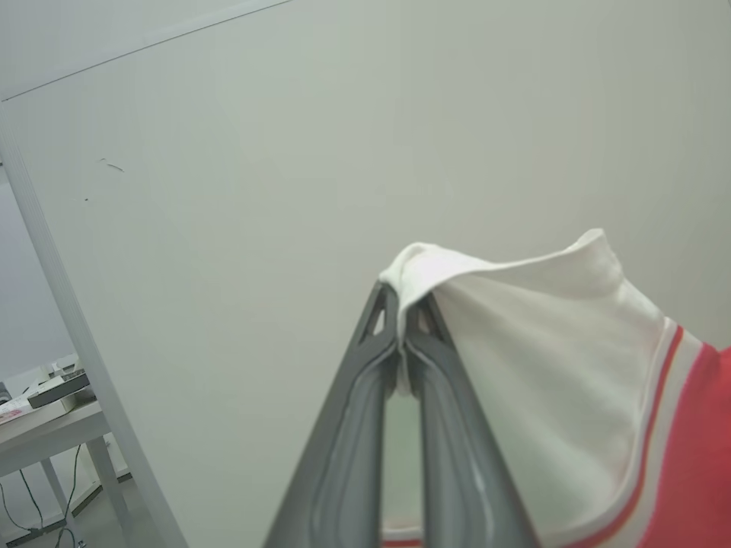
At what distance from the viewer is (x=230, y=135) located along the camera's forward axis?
52.6cm

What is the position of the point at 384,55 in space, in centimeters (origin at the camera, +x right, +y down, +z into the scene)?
(2.9, -32.8, 53.7)

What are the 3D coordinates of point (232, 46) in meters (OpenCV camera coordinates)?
(-0.192, -0.330, 0.525)

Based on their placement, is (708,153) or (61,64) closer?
(61,64)

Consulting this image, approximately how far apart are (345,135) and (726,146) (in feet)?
2.119

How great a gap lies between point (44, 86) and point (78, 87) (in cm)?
4.6

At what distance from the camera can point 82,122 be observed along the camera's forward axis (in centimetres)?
51.4

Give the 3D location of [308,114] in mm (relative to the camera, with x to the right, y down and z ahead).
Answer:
(-83, -232, 532)

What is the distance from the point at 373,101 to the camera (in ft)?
1.763

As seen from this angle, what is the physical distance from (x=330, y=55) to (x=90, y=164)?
14.61 inches

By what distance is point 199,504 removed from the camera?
0.553 m

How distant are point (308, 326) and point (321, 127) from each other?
0.289m

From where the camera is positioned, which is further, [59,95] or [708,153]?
[708,153]

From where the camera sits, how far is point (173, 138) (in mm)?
521

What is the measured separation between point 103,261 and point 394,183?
0.420 meters

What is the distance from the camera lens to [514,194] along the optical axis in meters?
0.550

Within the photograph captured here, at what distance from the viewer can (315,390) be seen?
0.550 meters

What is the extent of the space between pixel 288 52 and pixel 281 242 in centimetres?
27.8

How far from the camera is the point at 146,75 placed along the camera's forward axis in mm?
518

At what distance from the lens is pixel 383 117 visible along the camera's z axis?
0.538 m
